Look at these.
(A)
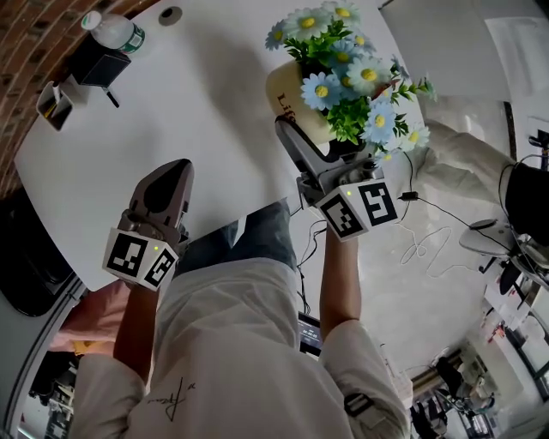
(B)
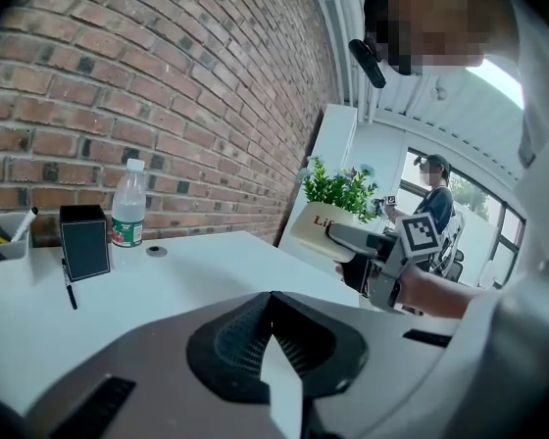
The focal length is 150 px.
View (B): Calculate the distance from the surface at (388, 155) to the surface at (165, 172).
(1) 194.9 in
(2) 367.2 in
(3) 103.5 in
(3) 103.5 in
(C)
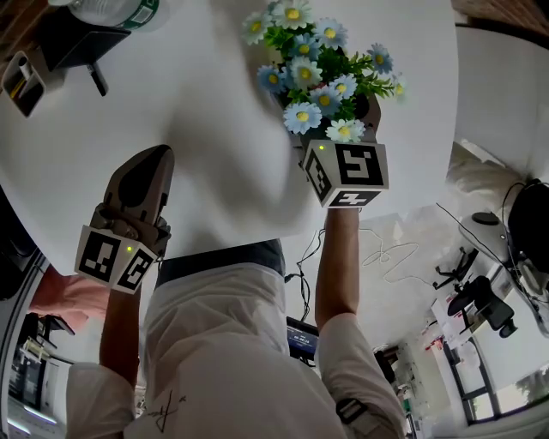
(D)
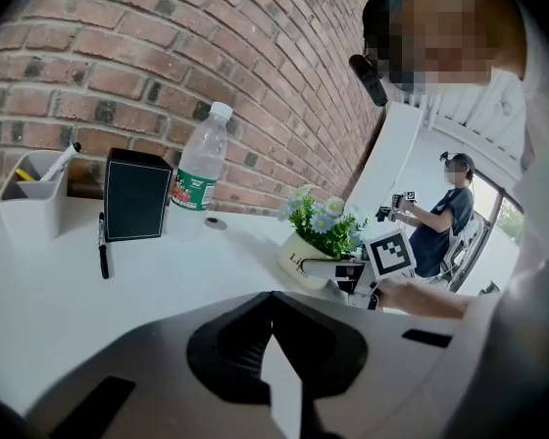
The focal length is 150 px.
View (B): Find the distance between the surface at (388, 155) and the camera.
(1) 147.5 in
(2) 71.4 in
(2) 71.4 in
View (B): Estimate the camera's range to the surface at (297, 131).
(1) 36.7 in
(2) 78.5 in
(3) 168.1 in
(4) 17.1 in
(1) 36.7 in
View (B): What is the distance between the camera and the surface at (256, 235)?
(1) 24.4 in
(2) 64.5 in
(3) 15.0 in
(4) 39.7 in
(4) 39.7 in
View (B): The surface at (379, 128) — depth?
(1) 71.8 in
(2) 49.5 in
(1) 71.8 in
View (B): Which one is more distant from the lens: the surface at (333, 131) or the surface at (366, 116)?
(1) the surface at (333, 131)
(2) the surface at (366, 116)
(2) the surface at (366, 116)
